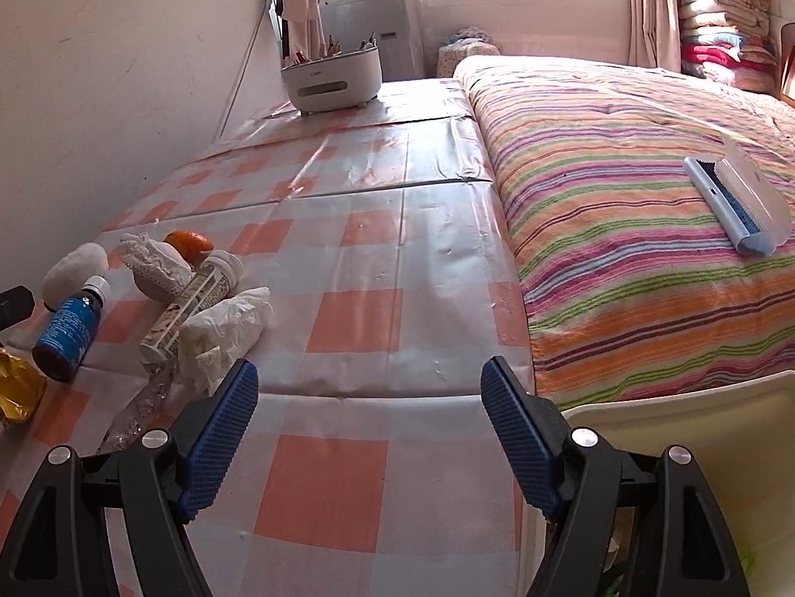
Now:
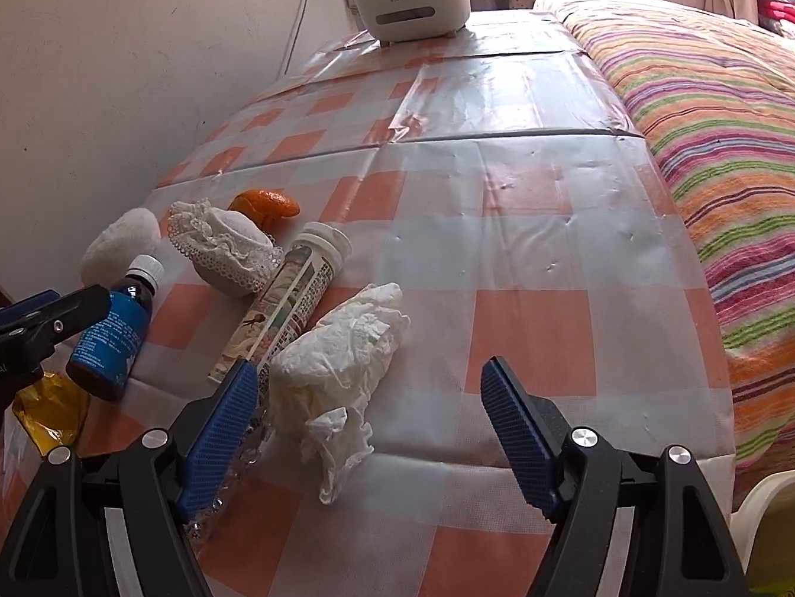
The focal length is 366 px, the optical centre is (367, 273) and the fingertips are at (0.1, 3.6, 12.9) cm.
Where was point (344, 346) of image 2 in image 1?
[222, 313]
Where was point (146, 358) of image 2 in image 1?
[94, 351]
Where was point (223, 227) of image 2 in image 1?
[157, 251]
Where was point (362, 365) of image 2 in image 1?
[232, 324]
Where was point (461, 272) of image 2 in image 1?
[315, 282]
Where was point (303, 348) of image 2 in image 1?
[198, 315]
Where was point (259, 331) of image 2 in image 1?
[175, 315]
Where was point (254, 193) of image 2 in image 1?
[180, 233]
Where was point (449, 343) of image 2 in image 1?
[300, 324]
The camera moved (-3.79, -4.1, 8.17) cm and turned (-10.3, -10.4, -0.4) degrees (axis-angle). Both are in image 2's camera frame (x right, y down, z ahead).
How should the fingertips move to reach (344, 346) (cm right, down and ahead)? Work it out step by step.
In image 1: (222, 313)
Lens distortion: small
With the camera's turn undone = (222, 313) rotated by (10.3, 10.4, 0.4) degrees = (295, 246)
Shift in y = 246 - 346 = -100 px
Pixels from centre = 246 - 273 = -27 px
Depth = (focal length * move down - pixels from centre * move ahead) / shift = (366 * (-4.1) - (-27) * 8.17) / (-100) = (-1500.6 - (-220.59)) / (-100) = -1280.01 / (-100) = 12.8 cm
Right of the camera = (x - centre x) * depth / focal length = (344 - 367) * 12.8 / 366 = -0.8 cm
Down from the camera = (y - centre y) * depth / focal length = (346 - 273) * 12.8 / 366 = 2.6 cm
Offset = (right, down, depth) - fingertips = (-0.8, 2.6, 12.8) - (0.1, 3.6, 12.9) = (-0.9, -1.0, -0.1) cm
Between the fingers? maybe
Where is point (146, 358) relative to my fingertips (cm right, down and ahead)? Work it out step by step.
In image 1: (94, 351)
Lens distortion: too large to triangulate
Estimated depth ~ 21.5 cm
Right of the camera ~ -15.4 cm
Down from the camera ~ 5.9 cm
Offset = (right, down, depth) - fingertips = (-15.4, 5.9, 21.5) - (0.1, 3.6, 12.9) = (-15.5, 2.3, 8.6) cm
Between the fingers? no
